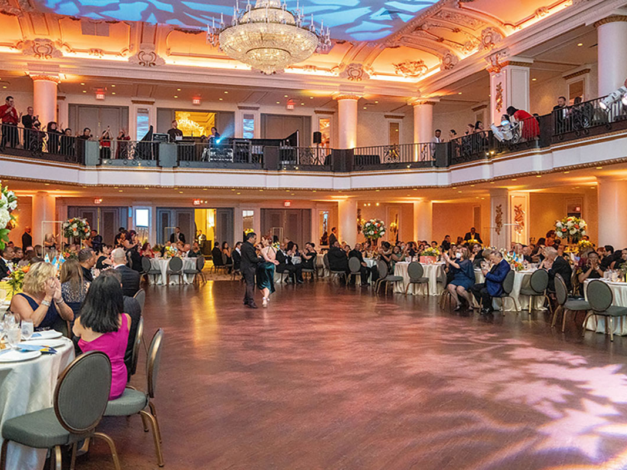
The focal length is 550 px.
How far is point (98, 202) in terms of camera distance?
20.7m

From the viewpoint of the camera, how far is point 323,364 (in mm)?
6170

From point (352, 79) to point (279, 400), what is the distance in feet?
53.5

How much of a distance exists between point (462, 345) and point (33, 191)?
15063 mm

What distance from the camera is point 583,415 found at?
15.0ft

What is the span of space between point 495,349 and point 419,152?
13724 mm

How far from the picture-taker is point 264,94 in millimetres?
20160

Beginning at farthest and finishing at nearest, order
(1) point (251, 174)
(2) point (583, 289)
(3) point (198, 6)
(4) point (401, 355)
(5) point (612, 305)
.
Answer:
(1) point (251, 174) → (3) point (198, 6) → (2) point (583, 289) → (5) point (612, 305) → (4) point (401, 355)

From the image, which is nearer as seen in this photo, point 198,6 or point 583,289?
point 583,289

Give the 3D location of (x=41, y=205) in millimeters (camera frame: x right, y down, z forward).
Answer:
(-8613, -921, 17278)

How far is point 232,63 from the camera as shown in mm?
18649

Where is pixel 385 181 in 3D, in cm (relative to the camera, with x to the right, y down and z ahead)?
(237, -175, 1828)

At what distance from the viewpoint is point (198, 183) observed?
55.9 ft

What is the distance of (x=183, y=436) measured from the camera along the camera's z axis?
13.2ft

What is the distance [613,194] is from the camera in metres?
13.4

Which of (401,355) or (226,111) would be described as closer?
(401,355)

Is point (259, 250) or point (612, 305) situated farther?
point (259, 250)

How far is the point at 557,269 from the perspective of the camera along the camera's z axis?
9908 millimetres

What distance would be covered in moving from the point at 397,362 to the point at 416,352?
2.08ft

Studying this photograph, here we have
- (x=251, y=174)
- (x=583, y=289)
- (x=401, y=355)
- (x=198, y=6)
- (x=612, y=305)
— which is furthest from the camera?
(x=251, y=174)

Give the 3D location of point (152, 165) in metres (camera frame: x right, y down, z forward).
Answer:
(-4.86, -2.10, 16.56)

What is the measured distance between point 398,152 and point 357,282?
6.47 m

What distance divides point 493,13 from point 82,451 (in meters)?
15.4
